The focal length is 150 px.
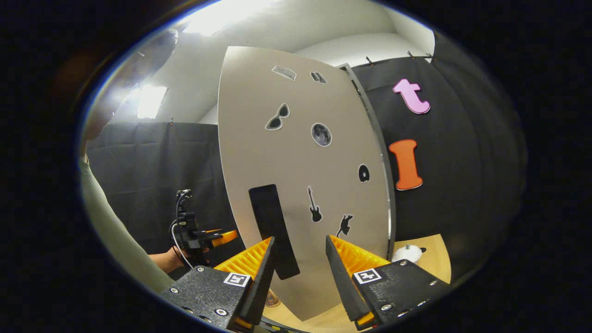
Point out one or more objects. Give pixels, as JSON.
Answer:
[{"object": "cabinet door", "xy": [300, 185]}]

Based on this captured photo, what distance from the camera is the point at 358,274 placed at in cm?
6.0
